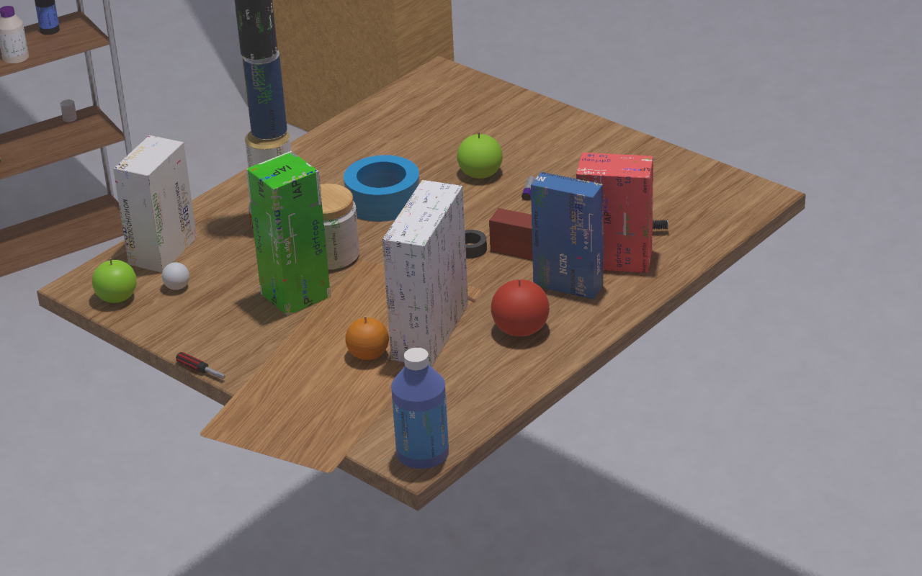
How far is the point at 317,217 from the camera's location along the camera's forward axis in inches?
112.74

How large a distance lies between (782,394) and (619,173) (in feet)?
4.387

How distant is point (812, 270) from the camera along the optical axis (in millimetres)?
4453

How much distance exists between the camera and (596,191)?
283.1 cm

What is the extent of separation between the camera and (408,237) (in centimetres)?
270.4

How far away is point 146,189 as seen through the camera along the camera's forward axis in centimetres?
293.7

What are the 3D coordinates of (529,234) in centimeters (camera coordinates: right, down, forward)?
(9.9, -7.8, 298.1)

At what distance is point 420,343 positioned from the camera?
2.783m

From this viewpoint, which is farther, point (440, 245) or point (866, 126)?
point (866, 126)

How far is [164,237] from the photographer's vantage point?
3.000 m

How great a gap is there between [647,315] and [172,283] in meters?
0.681

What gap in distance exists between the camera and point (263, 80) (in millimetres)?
2948

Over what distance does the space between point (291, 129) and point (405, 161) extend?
1.929 meters

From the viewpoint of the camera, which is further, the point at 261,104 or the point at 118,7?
the point at 118,7

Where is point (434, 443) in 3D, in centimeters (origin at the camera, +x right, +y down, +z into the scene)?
(-3.3, 19.8, 260.6)

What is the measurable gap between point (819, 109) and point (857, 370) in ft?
3.462

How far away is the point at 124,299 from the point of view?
9.663 ft

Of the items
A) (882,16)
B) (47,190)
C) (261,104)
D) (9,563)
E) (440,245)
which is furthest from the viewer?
(882,16)

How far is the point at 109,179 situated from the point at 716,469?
168.1 centimetres

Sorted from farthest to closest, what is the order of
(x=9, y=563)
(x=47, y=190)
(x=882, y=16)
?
(x=882, y=16), (x=47, y=190), (x=9, y=563)

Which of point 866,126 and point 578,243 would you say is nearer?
point 578,243

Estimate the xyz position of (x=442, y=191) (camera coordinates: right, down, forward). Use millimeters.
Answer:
(-25, -132, 2796)

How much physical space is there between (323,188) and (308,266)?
0.155 metres
